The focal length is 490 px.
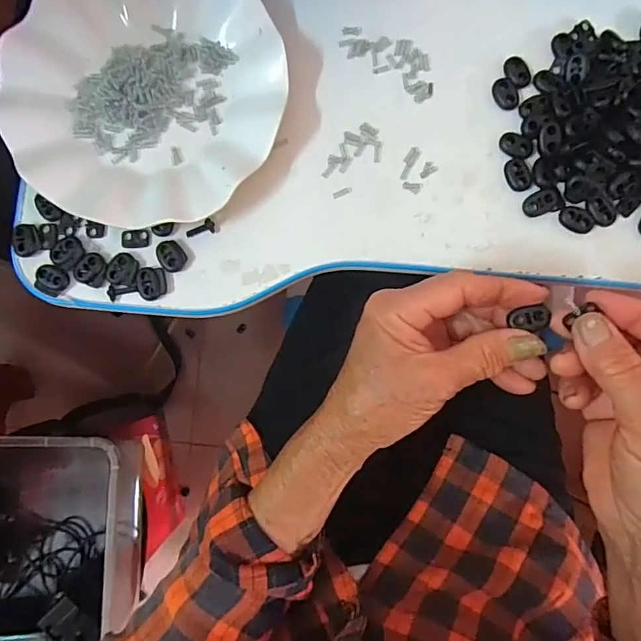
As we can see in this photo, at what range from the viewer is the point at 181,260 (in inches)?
12.53

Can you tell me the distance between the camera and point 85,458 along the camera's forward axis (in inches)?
25.14

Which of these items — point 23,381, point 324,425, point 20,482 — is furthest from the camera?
point 23,381

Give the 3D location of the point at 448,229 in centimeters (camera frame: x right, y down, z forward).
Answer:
(8.3, -5.9, 32.0)

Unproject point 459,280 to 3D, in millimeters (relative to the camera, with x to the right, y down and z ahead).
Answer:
(74, -21, 263)

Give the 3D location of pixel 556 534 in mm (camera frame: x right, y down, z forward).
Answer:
(182, 165, 390)

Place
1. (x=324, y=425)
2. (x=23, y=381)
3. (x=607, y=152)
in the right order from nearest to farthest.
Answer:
(x=324, y=425) → (x=607, y=152) → (x=23, y=381)

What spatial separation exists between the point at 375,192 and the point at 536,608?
31.2cm

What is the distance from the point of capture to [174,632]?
0.966ft

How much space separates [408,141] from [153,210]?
0.172 meters

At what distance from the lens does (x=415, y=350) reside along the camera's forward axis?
0.264 m

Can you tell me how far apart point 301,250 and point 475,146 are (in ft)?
0.441

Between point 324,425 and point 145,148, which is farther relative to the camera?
point 145,148

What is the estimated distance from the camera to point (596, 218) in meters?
0.320

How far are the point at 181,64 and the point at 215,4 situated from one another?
0.150ft

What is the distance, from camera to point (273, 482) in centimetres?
29.7

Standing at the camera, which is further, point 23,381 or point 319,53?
point 23,381

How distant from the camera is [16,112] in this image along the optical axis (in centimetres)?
31.1

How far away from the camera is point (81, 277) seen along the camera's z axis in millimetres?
317

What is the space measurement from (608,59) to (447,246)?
15.9cm

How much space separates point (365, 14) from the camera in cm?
33.2

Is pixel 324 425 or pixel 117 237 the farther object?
pixel 117 237

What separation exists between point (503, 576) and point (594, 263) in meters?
0.230
